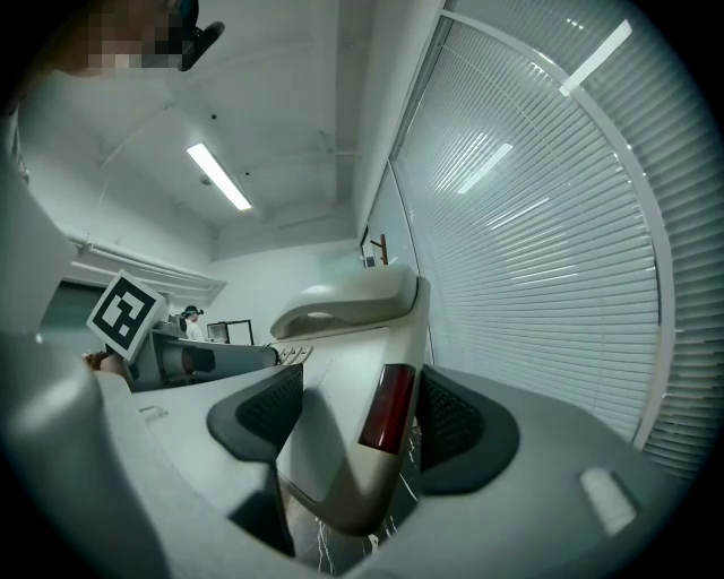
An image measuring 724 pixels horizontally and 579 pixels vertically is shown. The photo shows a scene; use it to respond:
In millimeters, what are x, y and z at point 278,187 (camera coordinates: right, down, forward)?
(-1419, -1722, 2568)

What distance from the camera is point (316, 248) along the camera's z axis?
3121 millimetres

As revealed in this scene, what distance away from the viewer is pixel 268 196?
2.700m

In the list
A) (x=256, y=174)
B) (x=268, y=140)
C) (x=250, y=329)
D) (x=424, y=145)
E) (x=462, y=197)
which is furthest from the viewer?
(x=250, y=329)

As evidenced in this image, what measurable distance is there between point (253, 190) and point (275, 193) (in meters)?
0.392

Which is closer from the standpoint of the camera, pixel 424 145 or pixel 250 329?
pixel 424 145

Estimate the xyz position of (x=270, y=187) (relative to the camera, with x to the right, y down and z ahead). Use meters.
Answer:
(-1.541, -1.705, 2.508)

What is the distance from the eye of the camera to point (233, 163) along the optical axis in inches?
69.38

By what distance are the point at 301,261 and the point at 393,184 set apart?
2270mm

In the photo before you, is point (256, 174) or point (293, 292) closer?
point (256, 174)

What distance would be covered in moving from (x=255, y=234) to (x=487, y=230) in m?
3.683

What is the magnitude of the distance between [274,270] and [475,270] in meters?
3.161

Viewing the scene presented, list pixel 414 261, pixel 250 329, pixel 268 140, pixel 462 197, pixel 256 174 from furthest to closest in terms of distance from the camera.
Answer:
pixel 250 329 > pixel 256 174 > pixel 268 140 > pixel 414 261 > pixel 462 197

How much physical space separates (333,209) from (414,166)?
8.481ft

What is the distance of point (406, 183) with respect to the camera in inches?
42.70

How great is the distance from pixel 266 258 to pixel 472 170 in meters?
3.340

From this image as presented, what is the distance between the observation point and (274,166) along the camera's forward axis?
2062mm

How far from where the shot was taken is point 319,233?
316.2 centimetres

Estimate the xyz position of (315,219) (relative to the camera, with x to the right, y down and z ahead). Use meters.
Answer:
(-0.894, -1.303, 3.184)

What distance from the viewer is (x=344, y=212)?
326.5 centimetres

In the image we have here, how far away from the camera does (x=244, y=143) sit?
1.539 m

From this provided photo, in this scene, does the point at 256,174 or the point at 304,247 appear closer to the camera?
the point at 256,174

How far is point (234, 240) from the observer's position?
298.4cm
